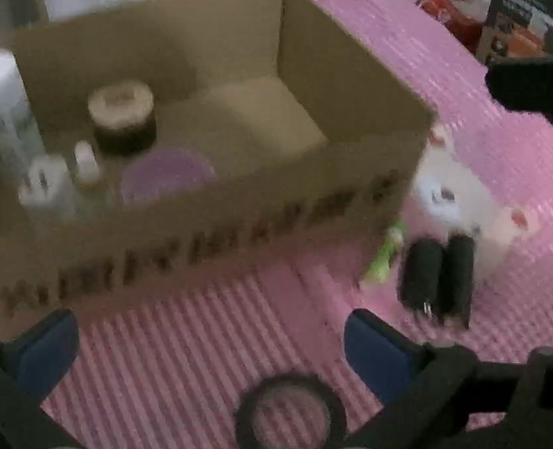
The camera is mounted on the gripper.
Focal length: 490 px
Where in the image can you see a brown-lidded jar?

(121, 114)

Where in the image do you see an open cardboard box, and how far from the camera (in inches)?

(180, 227), 10.6 inches

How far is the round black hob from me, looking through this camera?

not in view

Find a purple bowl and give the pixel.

(167, 173)

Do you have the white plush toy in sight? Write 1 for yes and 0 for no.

1

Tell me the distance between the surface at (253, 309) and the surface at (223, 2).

approximately 10.5 inches

